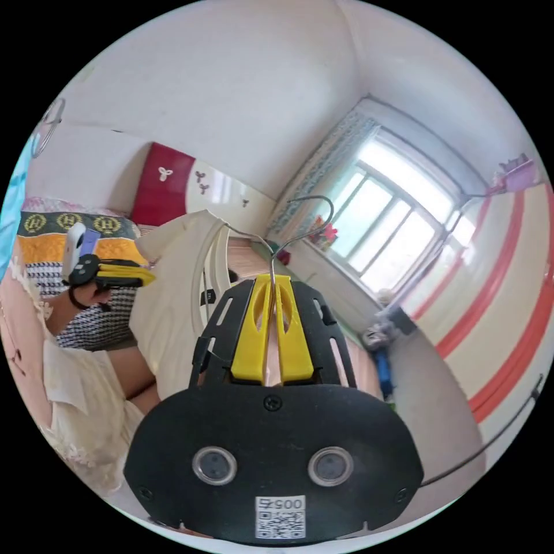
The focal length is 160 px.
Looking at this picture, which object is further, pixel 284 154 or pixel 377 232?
pixel 377 232

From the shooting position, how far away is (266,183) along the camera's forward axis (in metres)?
1.748

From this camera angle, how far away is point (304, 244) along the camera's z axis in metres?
2.207

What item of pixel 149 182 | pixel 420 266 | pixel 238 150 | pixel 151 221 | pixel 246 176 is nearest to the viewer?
pixel 149 182

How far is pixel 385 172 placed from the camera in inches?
69.43

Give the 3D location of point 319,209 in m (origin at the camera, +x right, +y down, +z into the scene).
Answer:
(0.584, -0.989, 2.115)

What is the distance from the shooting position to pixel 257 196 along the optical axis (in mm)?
1777

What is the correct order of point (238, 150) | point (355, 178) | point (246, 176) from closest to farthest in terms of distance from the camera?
point (238, 150), point (246, 176), point (355, 178)

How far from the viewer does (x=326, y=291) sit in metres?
2.160

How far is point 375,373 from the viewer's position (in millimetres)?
1382

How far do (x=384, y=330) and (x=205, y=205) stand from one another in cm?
241.2

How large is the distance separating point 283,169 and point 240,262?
1.317 m

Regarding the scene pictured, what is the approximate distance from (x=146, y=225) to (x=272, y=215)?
5.457 ft

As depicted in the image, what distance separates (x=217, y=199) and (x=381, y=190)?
2247 mm

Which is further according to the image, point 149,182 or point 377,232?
point 377,232

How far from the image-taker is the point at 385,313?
167.8 centimetres

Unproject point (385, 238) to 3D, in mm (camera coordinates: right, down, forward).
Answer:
(1554, -600, 2001)

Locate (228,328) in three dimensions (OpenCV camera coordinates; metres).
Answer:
(-0.025, 0.024, 0.076)

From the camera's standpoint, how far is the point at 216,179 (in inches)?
46.63

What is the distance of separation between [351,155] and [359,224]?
3.378 feet

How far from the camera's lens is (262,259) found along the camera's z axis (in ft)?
6.718

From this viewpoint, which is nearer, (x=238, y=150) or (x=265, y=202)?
(x=238, y=150)

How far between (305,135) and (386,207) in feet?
4.953
